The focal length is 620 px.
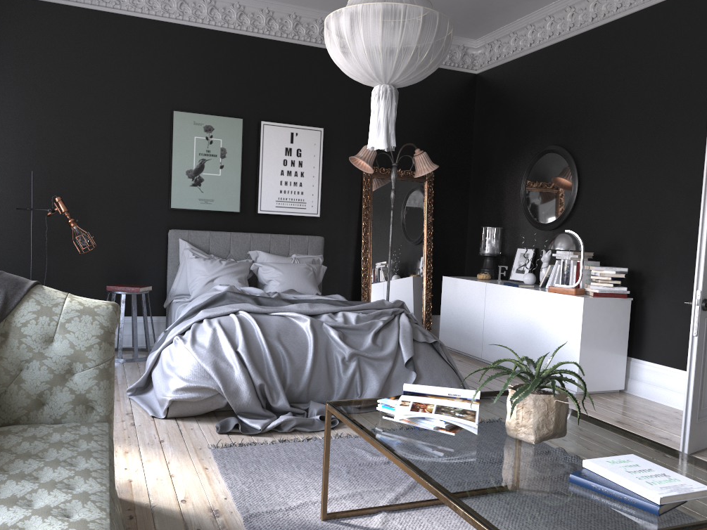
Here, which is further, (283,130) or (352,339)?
(283,130)

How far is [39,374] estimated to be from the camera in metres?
2.75

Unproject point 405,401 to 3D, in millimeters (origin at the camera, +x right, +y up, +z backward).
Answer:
(209, -550, -2498)

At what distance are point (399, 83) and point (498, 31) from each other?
4.51 meters

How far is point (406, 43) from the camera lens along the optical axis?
3.49 m

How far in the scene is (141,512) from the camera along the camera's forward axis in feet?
9.39

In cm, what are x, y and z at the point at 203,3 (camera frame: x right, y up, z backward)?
(-163, 284, -683)

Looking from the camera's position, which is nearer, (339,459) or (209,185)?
(339,459)

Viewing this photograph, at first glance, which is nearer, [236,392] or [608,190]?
[236,392]

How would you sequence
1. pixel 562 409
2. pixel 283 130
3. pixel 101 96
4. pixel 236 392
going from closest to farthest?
pixel 562 409 < pixel 236 392 < pixel 101 96 < pixel 283 130

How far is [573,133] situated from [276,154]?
10.7 feet

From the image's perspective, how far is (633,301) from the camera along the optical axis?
5.75m

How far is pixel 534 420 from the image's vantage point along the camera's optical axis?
235 cm

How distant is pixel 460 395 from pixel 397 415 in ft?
1.02

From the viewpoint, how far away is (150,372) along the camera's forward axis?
192 inches

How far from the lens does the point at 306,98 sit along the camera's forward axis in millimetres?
7402

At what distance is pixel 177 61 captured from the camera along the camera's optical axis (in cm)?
683

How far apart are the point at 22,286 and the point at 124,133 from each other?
421cm

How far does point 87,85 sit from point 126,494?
15.9 ft

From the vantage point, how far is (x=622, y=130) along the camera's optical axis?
595 centimetres

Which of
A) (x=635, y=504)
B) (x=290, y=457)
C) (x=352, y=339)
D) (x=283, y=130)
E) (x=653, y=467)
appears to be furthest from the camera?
(x=283, y=130)

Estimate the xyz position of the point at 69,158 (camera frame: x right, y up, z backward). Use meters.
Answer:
(-2.94, 1.10, -6.47)

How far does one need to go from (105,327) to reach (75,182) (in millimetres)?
4164
